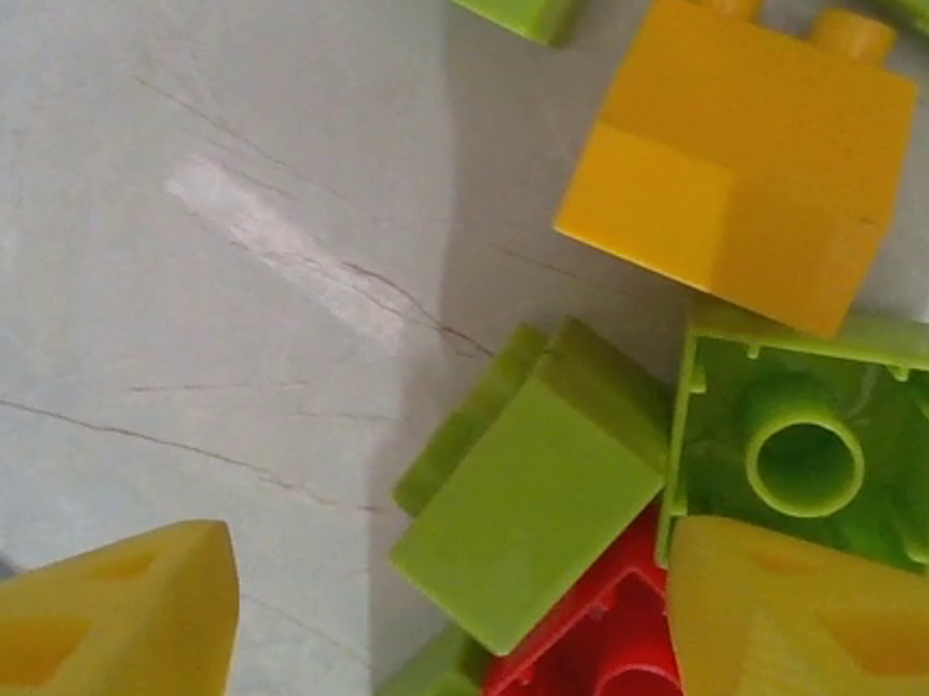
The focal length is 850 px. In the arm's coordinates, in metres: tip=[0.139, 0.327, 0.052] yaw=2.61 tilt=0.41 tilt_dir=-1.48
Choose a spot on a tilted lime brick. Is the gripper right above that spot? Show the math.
Tilted lime brick: at (522, 509)
Where the gripper would land: (467, 527)
Gap right in the picture ≈ 0.007 m
Gap up in the picture ≈ 0.003 m
Picture right, in the arm's axes = (cos(yaw), sin(yaw)) = (cos(2.61), sin(2.61)) = (-0.862, 0.507)
Picture up, in the arm's axes = (-sin(yaw), cos(yaw)) = (-0.507, -0.862)
Move = gap right · picture right + gap up · picture up = 0.007 · (-0.862, 0.507) + 0.003 · (-0.507, -0.862) = (-0.008, 0.001) m
New position = tip + move = (0.139, 0.327) + (-0.008, 0.001) = (0.131, 0.328) m
Distance to move = √((-0.008)² + 0.001²) = 0.008 m
Lined up (within 0.02 m)? 0.008 < 0.02, so yes
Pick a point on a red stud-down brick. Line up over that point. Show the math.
Red stud-down brick: at (587, 673)
Where the gripper would land: (467, 527)
Gap right in the picture ≈ 0.014 m
Gap up in the picture ≈ -0.026 m
Picture right, in the arm's axes = (cos(yaw), sin(yaw)) = (cos(2.61), sin(2.61)) = (-0.862, 0.507)
Picture up, in the arm's axes = (-sin(yaw), cos(yaw)) = (-0.507, -0.862)
Move = gap right · picture right + gap up · picture up = 0.014 · (-0.862, 0.507) + (-0.026) · (-0.507, -0.862) = (0.001, 0.030) m
New position = tip + move = (0.139, 0.327) + (0.001, 0.030) = (0.140, 0.357) m
Distance to move = √(0.001² + 0.030²) = 0.030 m
Lined up before moving (within 0.02 m)? 0.030 ≥ 0.02, so no
